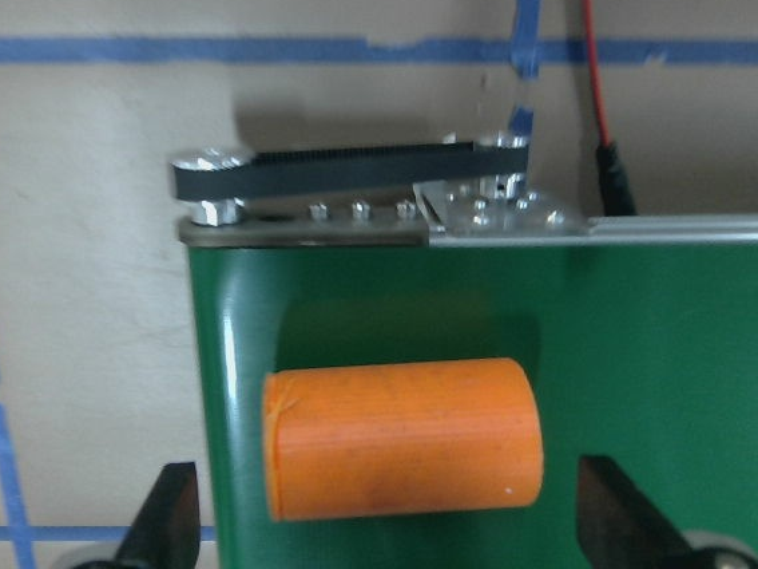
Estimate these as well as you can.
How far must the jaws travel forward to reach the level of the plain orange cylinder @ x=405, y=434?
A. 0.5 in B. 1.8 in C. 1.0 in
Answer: C
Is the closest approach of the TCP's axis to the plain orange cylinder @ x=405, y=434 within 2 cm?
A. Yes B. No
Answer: A
